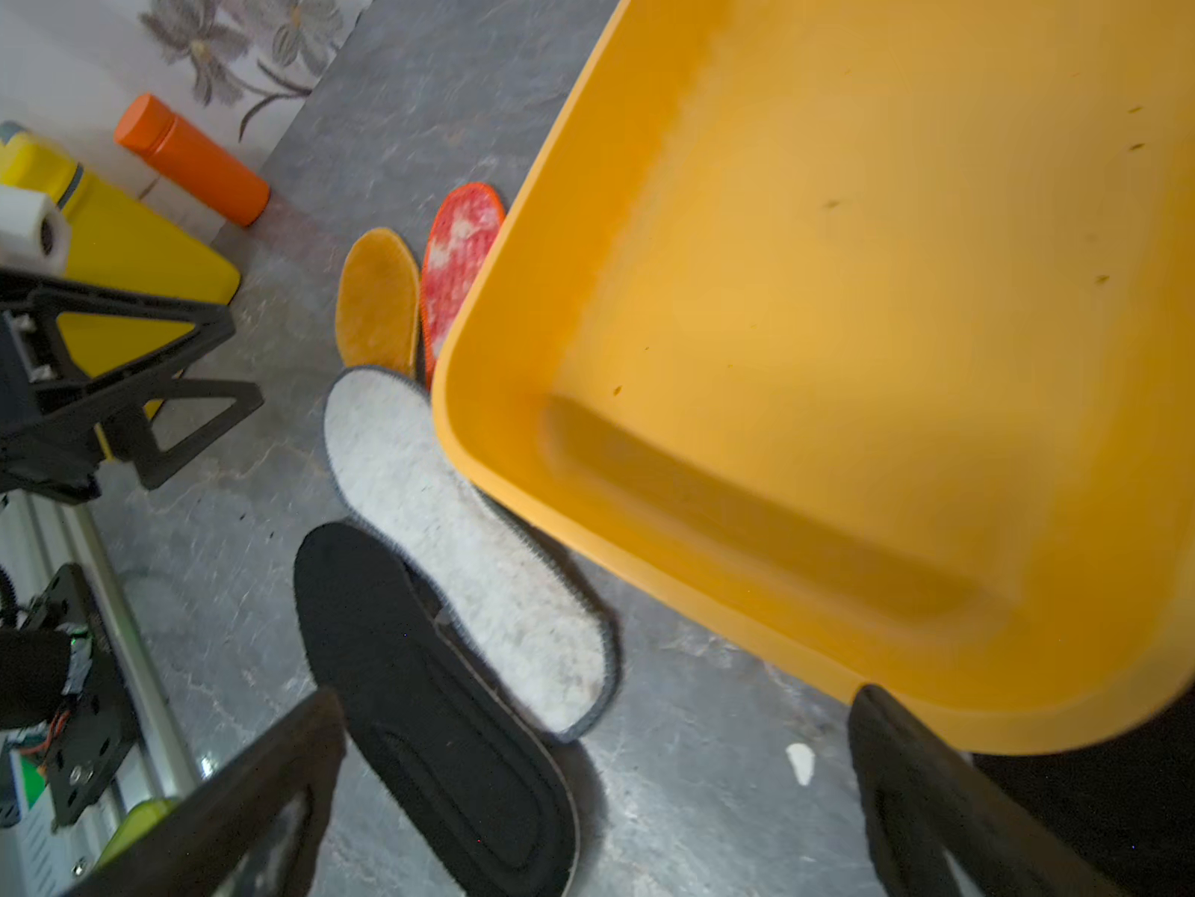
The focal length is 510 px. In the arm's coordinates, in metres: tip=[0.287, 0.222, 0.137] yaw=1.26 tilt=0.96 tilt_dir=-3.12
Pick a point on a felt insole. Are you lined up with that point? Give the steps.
Felt insole: at (535, 630)
Spot straight below the gripper: (728, 700)
Error right in the image ≈ -0.085 m
Error up in the image ≈ 0.026 m
Image right, in the arm's axes = (cos(yaw), sin(yaw)) = (cos(1.26), sin(1.26)) = (0.306, 0.952)
Image up, in the arm's axes = (-sin(yaw), cos(yaw)) = (-0.952, 0.306)
Move = error right × image right + error up × image up = -0.085 × (0.306, 0.952) + 0.026 × (-0.952, 0.306) = (-0.051, -0.073) m
Goal = tip + move = (0.287, 0.222) + (-0.051, -0.073) = (0.236, 0.149) m
Distance to move = √((-0.051)² + (-0.073)²) = 0.089 m
Lined up (within 0.02 m)? 0.089 ≥ 0.02, so no
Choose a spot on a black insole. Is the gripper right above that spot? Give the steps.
Black insole: at (465, 768)
Spot straight below the gripper: (728, 700)
Error right in the image ≈ -0.122 m
Error up in the image ≈ -0.029 m
Image right, in the arm's axes = (cos(yaw), sin(yaw)) = (cos(1.26), sin(1.26)) = (0.306, 0.952)
Image up, in the arm's axes = (-sin(yaw), cos(yaw)) = (-0.952, 0.306)
Move = error right × image right + error up × image up = -0.122 × (0.306, 0.952) + (-0.029) × (-0.952, 0.306) = (-0.010, -0.125) m
Goal = tip + move = (0.287, 0.222) + (-0.010, -0.125) = (0.277, 0.097) m
Distance to move = √((-0.010)² + (-0.125)²) = 0.125 m
Lined up (within 0.02 m)? 0.125 ≥ 0.02, so no
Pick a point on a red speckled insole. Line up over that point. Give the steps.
Red speckled insole: at (470, 216)
Spot straight below the gripper: (728, 700)
Error right in the image ≈ -0.149 m
Error up in the image ≈ 0.291 m
Image right, in the arm's axes = (cos(yaw), sin(yaw)) = (cos(1.26), sin(1.26)) = (0.306, 0.952)
Image up, in the arm's axes = (-sin(yaw), cos(yaw)) = (-0.952, 0.306)
Move = error right × image right + error up × image up = -0.149 × (0.306, 0.952) + 0.291 × (-0.952, 0.306) = (-0.323, -0.053) m
Goal = tip + move = (0.287, 0.222) + (-0.323, -0.053) = (-0.036, 0.169) m
Distance to move = √((-0.323)² + (-0.053)²) = 0.327 m
Lined up already (within 0.02 m)? 0.327 ≥ 0.02, so no
